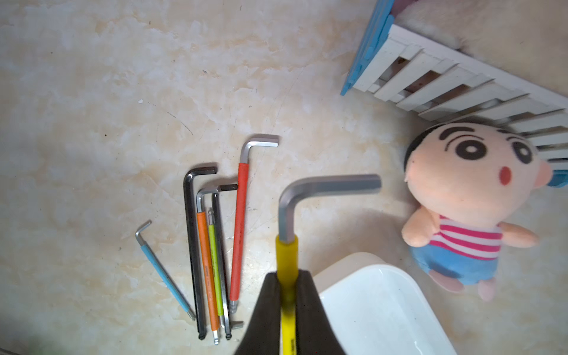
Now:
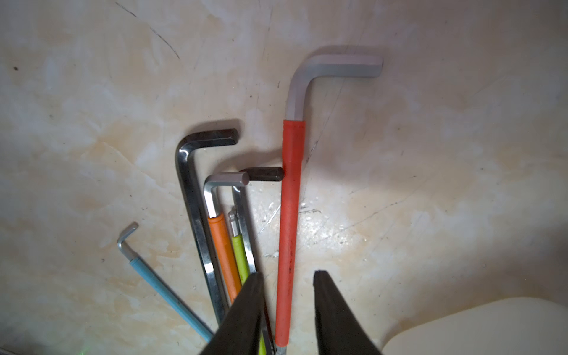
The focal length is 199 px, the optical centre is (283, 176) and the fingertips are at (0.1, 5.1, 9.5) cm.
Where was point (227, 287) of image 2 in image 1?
[202, 259]
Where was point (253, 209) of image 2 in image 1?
[222, 209]
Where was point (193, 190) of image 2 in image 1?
[190, 197]
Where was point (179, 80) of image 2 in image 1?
[191, 144]
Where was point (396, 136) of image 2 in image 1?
[289, 171]
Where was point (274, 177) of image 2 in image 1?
[233, 188]
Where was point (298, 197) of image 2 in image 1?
[245, 201]
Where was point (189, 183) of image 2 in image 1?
[189, 193]
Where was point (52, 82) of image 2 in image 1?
[123, 142]
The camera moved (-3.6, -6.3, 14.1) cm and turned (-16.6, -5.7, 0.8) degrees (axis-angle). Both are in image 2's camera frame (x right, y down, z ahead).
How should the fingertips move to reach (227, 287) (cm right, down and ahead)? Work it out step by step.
Match in image 1: (202, 259)
Lens distortion: small
Corrected for the turn = (202, 259) rotated by (16.6, 5.7, -0.8) degrees = (230, 196)
Shift in y = 196 − 287 = -91 px
Pixels from centre = 196 − 176 = 20 px
Depth = (focal length × move down − pixels from centre × move ahead) ÷ shift = (199 × (-6.3) − 20 × 14.1) ÷ (-91) = (-1253.7 − 282) ÷ (-91) = -1535.7 ÷ (-91) = 16.9 cm
Right of the camera ≈ -4.8 cm
Down from the camera ≈ 8.9 cm
Offset = (right, down, depth) − fingertips = (-4.8, 8.9, 16.9) − (0.1, 5.1, 9.5) = (-4.9, 3.8, 7.4) cm
Between the fingers? no
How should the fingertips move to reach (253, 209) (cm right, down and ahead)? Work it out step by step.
Match in image 1: (222, 209)
Lens distortion: small
Corrected for the turn = (222, 209) rotated by (16.6, 5.7, -0.8) degrees = (244, 151)
Shift in y = 151 − 209 = -58 px
Pixels from centre = 151 − 176 = -25 px
Depth = (focal length × move down − pixels from centre × move ahead) ÷ shift = (199 × (-6.3) − (-25) × 14.1) ÷ (-58) = (-1253.7 − (-352.5)) ÷ (-58) = -901.2 ÷ (-58) = 15.5 cm
Right of the camera ≈ -2.3 cm
Down from the camera ≈ 2.4 cm
Offset = (right, down, depth) − fingertips = (-2.3, 2.4, 15.5) − (0.1, 5.1, 9.5) = (-2.4, -2.7, 6.0) cm
Between the fingers? no
